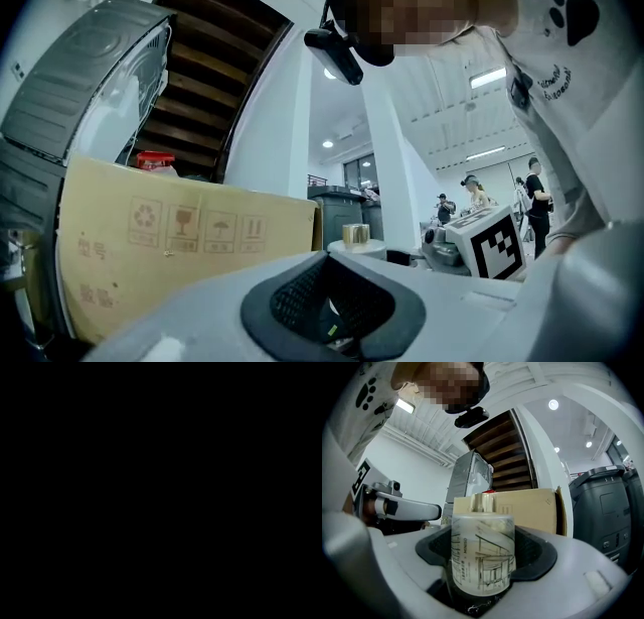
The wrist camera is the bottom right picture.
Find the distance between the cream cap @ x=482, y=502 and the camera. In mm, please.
Around 98 mm

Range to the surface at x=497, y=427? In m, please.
Around 1.283 m

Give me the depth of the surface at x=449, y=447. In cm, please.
Around 193.1 cm

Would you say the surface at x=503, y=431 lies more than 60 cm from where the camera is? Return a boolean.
True

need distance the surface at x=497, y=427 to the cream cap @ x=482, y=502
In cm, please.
Around 174.9 cm

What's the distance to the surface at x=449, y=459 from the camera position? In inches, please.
Around 92.2 in

